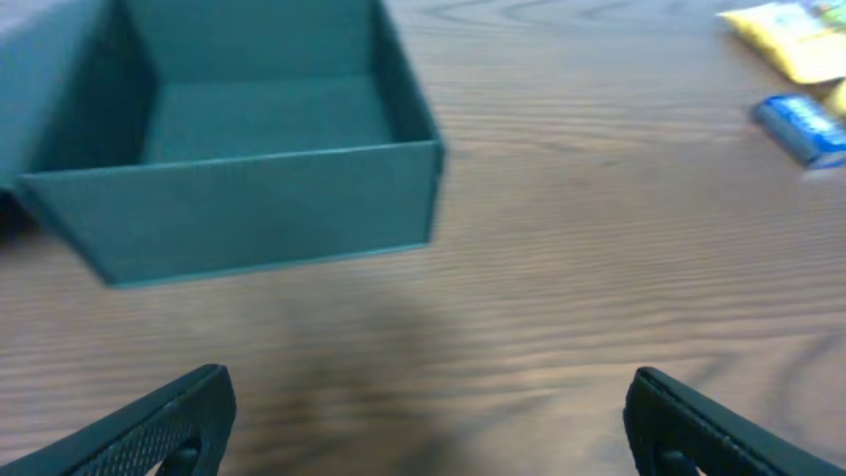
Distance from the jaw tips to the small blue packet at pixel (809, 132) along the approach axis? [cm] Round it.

30

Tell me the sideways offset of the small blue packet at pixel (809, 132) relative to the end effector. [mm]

right by 328

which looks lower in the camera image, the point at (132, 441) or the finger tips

the point at (132, 441)

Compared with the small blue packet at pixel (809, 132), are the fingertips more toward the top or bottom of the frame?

bottom

